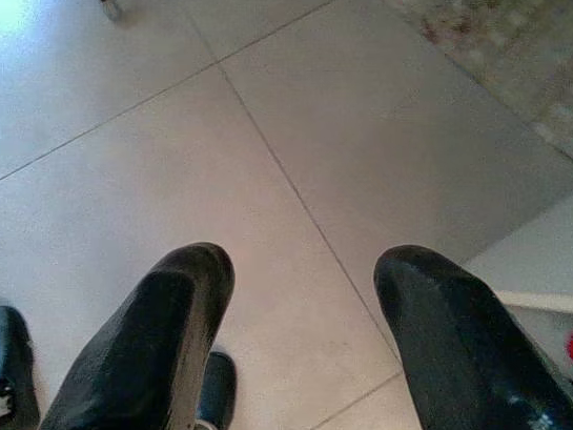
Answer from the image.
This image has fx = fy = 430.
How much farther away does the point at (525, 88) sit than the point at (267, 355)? roughly 4.0 in
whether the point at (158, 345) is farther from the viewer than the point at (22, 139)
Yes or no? no
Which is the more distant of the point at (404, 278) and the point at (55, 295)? the point at (55, 295)
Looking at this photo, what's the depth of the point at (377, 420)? roughly 26.1 in
